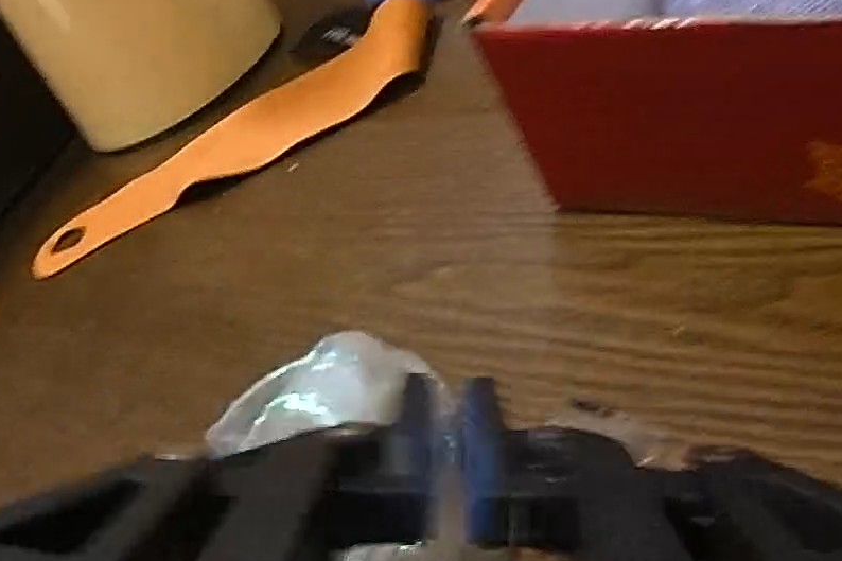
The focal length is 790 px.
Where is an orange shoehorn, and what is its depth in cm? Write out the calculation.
Position in the image: (334, 92)
Endpoints: (87, 256), (429, 18)
Size in the image = √((429 − 87)² + (256 − 18)²) = 417 px
Physical size ≈ 20.0 cm
Depth = focal length × physical size ÷ size in the image = 790 × 20.0 ÷ 417 = 37.9 cm
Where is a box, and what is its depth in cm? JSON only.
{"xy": [747, 140], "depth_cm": 19.0}
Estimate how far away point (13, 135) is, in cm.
44.5
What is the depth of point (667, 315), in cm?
20.2
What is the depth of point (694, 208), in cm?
21.8
